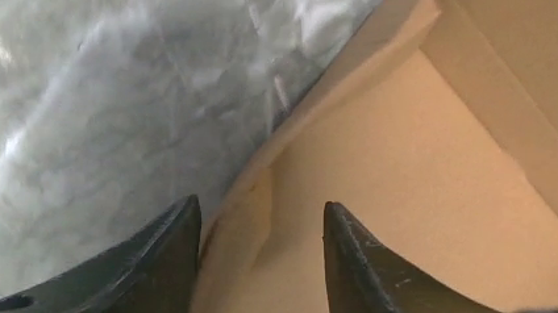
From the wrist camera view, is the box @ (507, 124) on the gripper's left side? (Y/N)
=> N
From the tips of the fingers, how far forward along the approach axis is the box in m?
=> 0.058 m
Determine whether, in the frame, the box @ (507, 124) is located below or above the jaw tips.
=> above
